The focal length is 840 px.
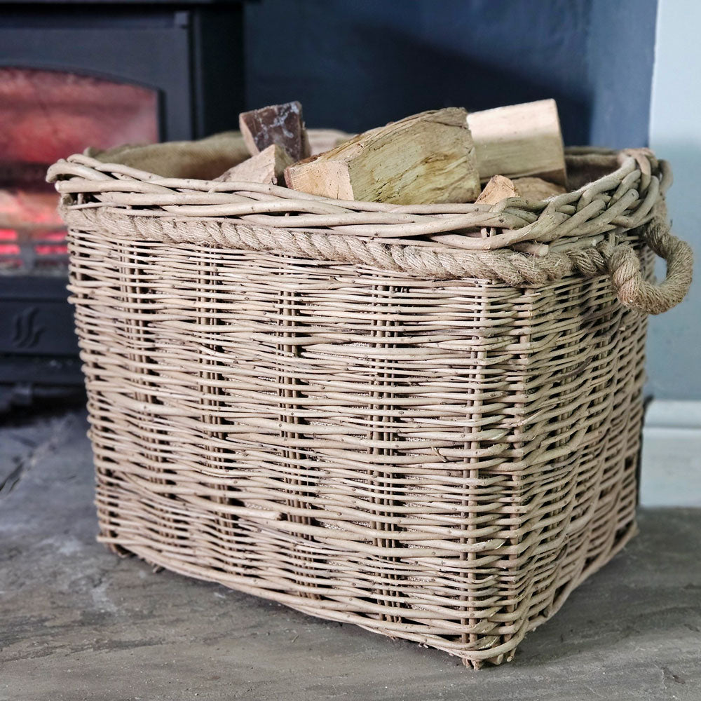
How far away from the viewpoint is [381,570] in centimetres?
89

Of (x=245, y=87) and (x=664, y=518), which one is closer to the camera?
(x=664, y=518)

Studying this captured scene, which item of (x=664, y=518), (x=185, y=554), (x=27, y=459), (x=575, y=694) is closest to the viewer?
(x=575, y=694)

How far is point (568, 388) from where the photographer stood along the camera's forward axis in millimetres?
870

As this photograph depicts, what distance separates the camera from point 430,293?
2.61 feet

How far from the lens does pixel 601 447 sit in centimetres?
99

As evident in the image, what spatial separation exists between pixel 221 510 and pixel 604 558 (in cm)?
50

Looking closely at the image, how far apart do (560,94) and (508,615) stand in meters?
1.12

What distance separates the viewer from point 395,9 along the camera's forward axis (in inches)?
65.2

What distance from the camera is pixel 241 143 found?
1.22 m

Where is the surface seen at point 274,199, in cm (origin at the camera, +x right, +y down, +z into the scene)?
(-8, -15, 84)

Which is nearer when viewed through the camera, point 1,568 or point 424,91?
point 1,568

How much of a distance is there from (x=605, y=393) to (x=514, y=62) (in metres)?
0.92

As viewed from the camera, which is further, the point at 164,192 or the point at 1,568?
the point at 1,568

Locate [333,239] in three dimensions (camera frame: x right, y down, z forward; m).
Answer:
(-0.02, -0.11, 0.81)

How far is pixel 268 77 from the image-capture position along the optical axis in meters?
1.71

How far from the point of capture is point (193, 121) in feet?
4.74

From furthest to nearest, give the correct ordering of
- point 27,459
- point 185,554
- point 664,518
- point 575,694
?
point 27,459, point 664,518, point 185,554, point 575,694

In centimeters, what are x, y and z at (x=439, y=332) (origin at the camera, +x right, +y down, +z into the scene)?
(9, -2, 81)

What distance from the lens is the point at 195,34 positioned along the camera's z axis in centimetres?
140

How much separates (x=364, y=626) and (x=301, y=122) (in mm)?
621

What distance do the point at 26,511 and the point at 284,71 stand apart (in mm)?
988

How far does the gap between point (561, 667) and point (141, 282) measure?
628 millimetres
